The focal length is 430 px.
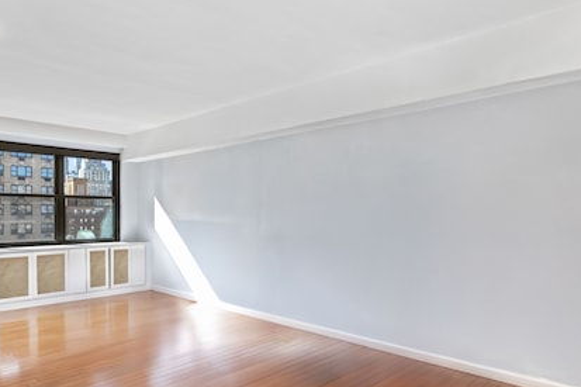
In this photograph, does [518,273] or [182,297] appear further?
[182,297]

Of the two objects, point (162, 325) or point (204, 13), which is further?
point (162, 325)

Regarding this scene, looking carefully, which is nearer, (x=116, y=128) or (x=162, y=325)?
(x=162, y=325)

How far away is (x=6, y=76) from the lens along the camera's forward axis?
3.77 metres

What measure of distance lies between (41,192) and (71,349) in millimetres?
3307

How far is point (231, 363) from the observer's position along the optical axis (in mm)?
3785

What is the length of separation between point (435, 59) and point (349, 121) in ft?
3.42

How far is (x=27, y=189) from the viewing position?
607 cm

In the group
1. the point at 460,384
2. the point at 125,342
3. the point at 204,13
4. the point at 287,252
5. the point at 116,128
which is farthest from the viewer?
the point at 116,128

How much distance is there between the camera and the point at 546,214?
139 inches

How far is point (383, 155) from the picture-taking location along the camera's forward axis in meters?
4.43

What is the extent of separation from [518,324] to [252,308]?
3.06 meters

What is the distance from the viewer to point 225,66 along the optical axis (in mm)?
3807

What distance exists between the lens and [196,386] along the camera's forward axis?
10.7 ft

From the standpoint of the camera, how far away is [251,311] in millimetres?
5548

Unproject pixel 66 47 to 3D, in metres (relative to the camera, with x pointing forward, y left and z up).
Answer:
(3.18, 1.74, 1.14)

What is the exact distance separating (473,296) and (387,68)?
2.08 m

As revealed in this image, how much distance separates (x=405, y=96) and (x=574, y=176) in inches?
53.0

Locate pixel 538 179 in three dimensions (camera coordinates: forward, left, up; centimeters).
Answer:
(356, -187, 10)

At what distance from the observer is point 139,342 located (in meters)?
4.23

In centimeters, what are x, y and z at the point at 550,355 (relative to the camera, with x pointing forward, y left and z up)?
(346, -195, -124)

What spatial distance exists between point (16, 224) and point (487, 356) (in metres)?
6.24

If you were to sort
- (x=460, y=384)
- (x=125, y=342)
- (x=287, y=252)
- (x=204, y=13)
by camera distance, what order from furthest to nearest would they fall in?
(x=287, y=252), (x=125, y=342), (x=460, y=384), (x=204, y=13)
